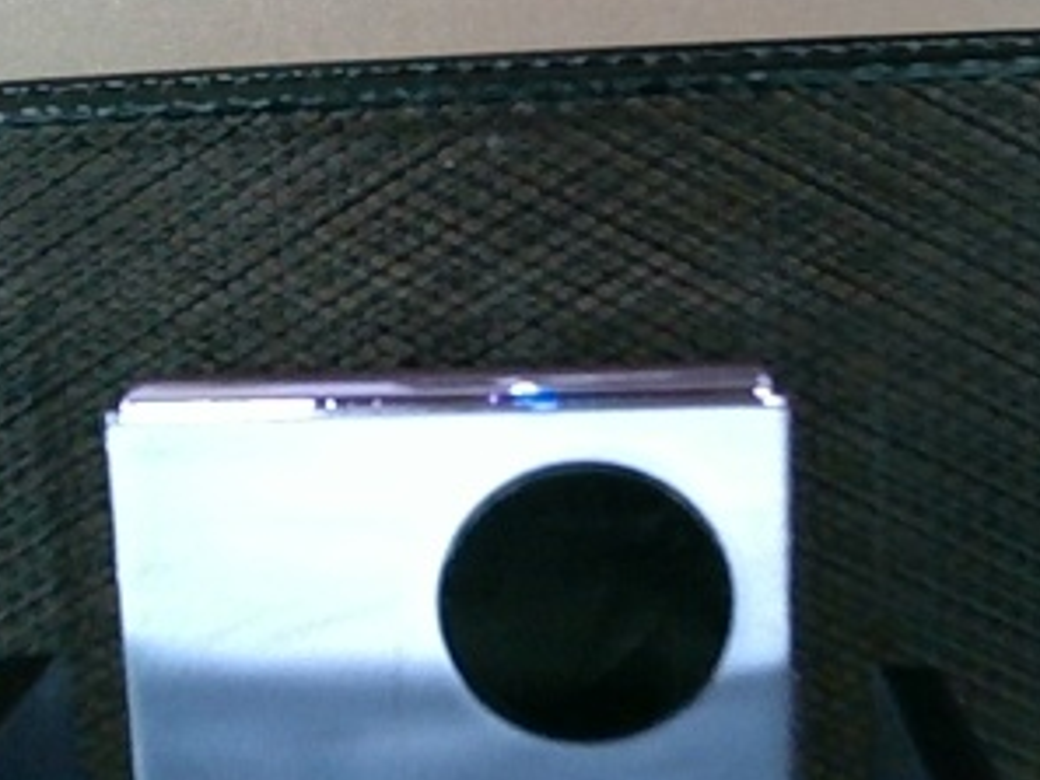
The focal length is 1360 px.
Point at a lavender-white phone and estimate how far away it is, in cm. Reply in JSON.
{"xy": [449, 708], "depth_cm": 14.8}
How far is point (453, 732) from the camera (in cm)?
14.8
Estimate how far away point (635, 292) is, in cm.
22.7
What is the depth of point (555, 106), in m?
0.223
